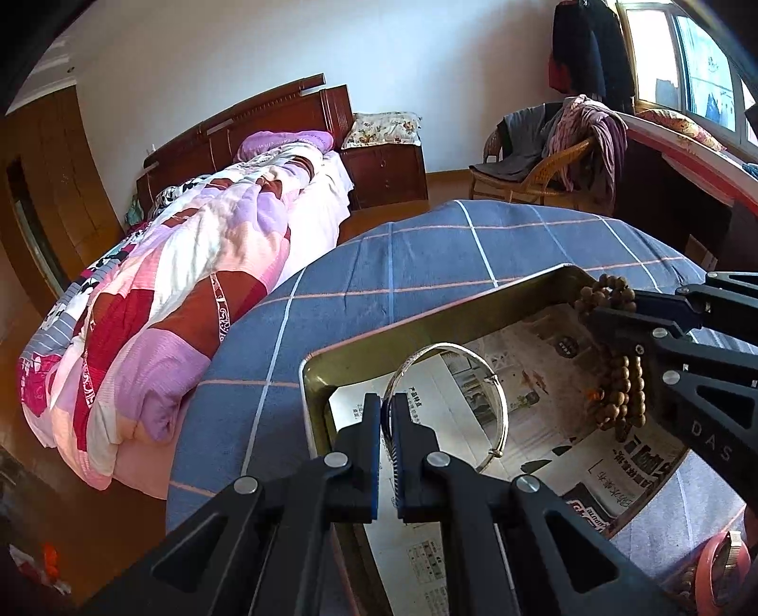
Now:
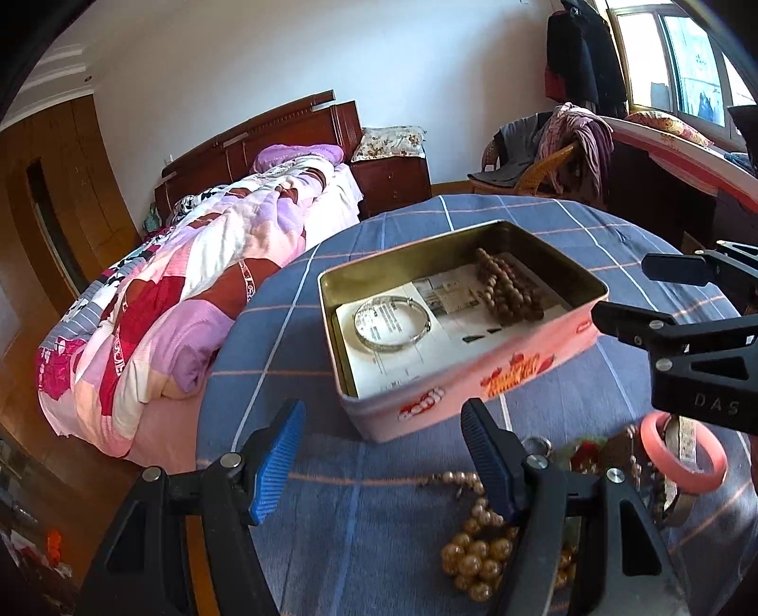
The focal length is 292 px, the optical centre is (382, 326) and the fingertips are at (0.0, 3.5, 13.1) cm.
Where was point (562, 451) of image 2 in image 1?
out of view
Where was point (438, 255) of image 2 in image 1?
[478, 314]
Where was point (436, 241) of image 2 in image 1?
[478, 300]
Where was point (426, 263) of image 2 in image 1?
[460, 324]
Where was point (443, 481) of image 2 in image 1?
out of view
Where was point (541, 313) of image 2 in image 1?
[629, 425]
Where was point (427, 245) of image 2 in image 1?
[464, 306]
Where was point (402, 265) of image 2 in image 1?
[427, 331]
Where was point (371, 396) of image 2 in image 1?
out of view
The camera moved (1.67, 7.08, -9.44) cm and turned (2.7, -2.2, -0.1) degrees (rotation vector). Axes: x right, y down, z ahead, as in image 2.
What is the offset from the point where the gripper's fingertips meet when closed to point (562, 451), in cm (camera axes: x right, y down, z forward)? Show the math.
In image 1: out of view, so can't triangulate
Estimated depth ≈ 11.6 cm
Right of the camera ≈ 9.0 cm
Down from the camera ≈ 6.3 cm
From the fingertips = (right, down, depth) - fingertips = (9.0, 6.3, 11.6) - (0.0, 3.5, 13.1) = (9.0, 2.8, -1.5) cm
Between the fingers? no
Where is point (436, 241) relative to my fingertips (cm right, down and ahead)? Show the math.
In image 1: (478, 300)
Lens distortion: small
Without the rotation = (478, 300) rotated by (-2.7, 2.2, 0.1) degrees = (490, 314)
Shift in y = 314 - 241 = 73 px
Pixels from centre = 314 - 326 = -12 px
Depth = (focal length * move down - pixels from centre * move ahead) / shift = (292 * 7.08 - (-12) * (-9.44)) / 73 = (2067.36 - 113.28) / 73 = 1954.08 / 73 = 26.8 cm
Right of the camera ≈ 5.1 cm
Down from the camera ≈ -8.1 cm
From the fingertips = (right, down, depth) - fingertips = (5.1, -8.1, 26.8) - (0.0, 3.5, 13.1) = (5.1, -11.6, 13.7) cm
Between the fingers? no
